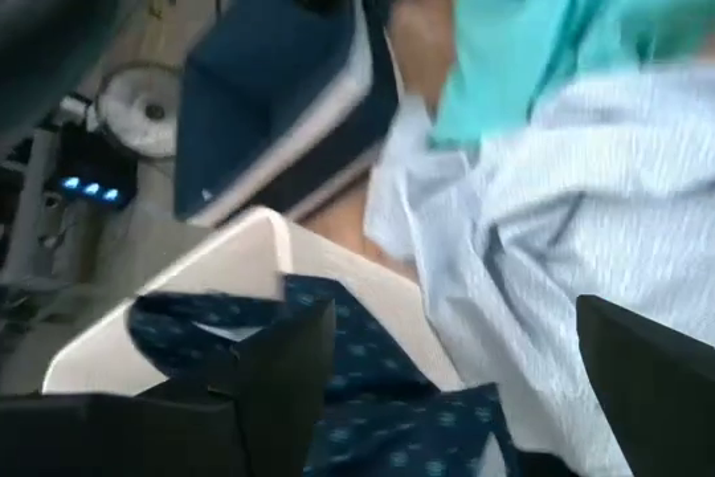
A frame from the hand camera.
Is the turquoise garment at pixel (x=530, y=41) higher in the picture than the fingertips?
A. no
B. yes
B
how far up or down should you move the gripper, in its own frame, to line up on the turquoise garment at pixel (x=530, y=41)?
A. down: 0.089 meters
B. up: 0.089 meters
B
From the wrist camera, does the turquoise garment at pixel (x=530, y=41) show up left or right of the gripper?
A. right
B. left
A
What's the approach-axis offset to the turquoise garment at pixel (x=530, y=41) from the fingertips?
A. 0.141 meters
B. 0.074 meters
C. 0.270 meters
C
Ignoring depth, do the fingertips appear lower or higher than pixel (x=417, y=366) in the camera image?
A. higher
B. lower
A
